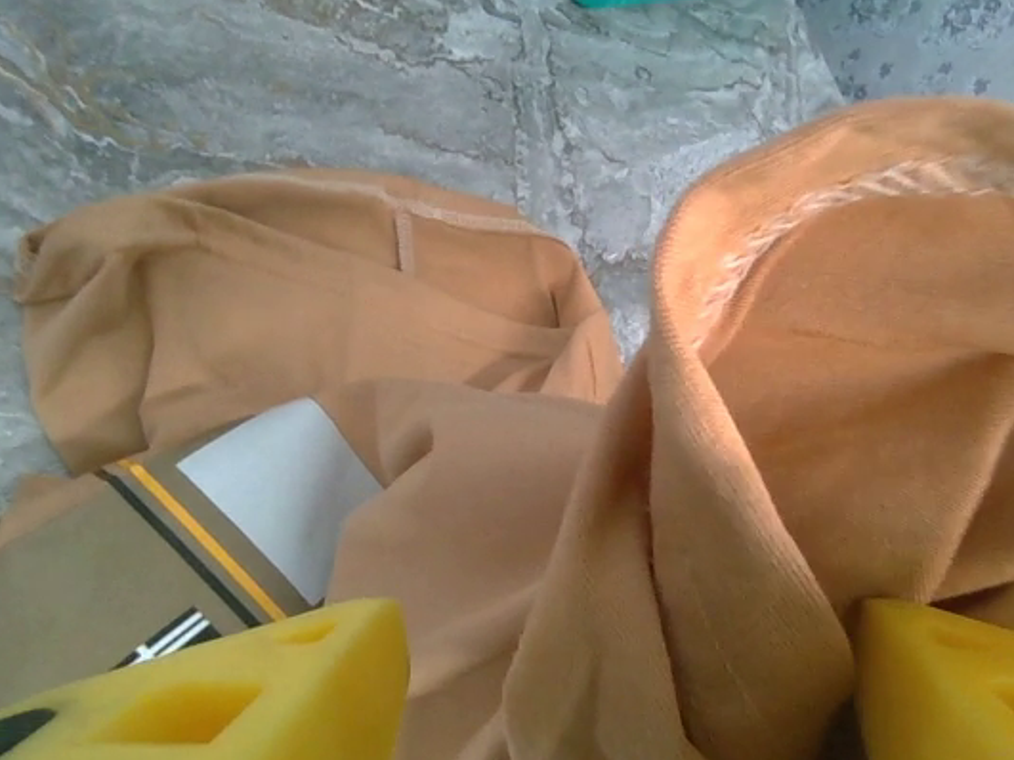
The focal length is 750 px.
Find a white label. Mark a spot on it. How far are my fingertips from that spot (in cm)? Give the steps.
Where the fingertips would meet: at (629, 641), depth: about 9.3 cm
White label: at (285, 474), depth: about 23.8 cm
Forward = object depth - fingertip depth = 23.8 - 9.3 = 14.5 cm
Right of the fingertips: about -10.8 cm
Down from the fingertips: about 0.1 cm
Straight-line distance = sqrt(forward^2 + right^2 + down^2) = sqrt(14.5^2 + (-10.8)^2 + 0.1^2) = 18.1 cm
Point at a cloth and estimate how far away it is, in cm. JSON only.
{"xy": [925, 377], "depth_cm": 8.4}
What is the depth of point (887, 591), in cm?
8.7
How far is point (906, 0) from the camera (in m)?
0.647
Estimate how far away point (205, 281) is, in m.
0.284
